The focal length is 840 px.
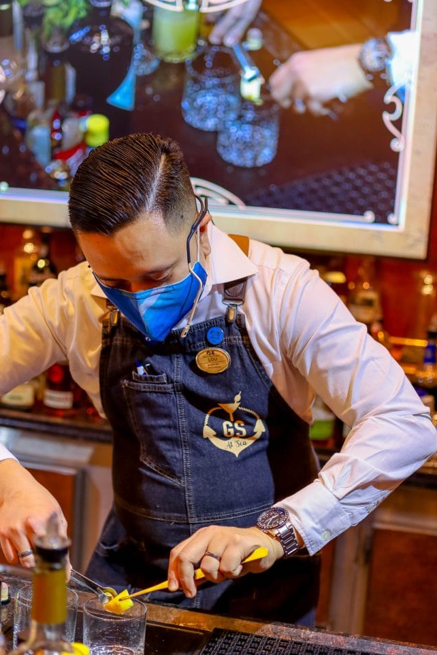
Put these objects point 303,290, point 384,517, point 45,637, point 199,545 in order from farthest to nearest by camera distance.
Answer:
point 384,517, point 303,290, point 199,545, point 45,637

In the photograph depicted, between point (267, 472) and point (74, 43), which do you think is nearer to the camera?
point (267, 472)

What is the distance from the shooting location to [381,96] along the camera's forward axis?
8.31 feet

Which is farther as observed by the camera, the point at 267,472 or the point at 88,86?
the point at 88,86

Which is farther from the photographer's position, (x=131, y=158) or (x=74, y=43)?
(x=74, y=43)

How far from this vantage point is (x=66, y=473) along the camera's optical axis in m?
2.65

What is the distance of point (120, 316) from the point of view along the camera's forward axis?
175cm

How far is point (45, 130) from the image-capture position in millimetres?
2843

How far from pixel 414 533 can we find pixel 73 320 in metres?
1.24

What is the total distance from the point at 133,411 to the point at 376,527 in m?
1.02

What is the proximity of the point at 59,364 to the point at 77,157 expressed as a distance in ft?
2.31

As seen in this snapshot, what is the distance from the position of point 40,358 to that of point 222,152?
1.14 meters

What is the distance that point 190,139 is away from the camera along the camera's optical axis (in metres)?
2.70

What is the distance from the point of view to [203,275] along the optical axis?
159 cm

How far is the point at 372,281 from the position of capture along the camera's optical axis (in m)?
2.81

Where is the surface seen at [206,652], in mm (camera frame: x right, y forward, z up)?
(-19, 1337, -515)

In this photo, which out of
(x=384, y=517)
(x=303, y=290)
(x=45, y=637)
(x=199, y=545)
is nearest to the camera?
(x=45, y=637)

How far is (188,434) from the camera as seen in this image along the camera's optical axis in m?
1.72

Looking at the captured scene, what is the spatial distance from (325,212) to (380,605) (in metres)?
1.19

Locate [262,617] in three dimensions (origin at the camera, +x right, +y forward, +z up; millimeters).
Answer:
(90, 1730, -596)

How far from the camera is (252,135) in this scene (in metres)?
2.66

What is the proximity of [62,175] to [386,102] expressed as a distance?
3.59 ft

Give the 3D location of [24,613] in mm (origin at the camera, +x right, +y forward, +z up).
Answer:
(-294, 1283, -435)
